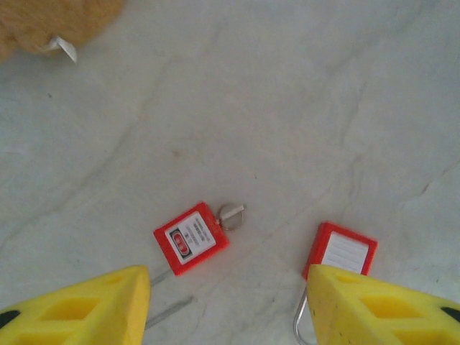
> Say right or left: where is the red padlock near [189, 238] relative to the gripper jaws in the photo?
Left
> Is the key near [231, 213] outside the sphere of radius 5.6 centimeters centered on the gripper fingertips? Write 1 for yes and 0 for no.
1
